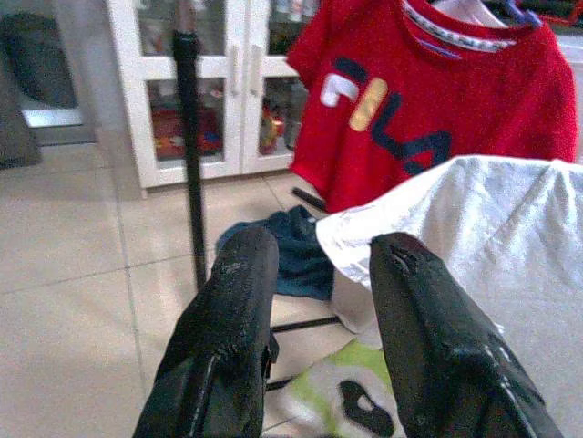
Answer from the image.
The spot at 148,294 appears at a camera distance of 95.5 cm.
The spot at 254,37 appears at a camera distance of 110.4 cm.
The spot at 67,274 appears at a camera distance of 97.9 cm.
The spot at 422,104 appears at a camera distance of 51.1 cm.
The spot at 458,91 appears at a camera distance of 47.4 cm.
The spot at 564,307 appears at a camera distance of 32.0 cm.
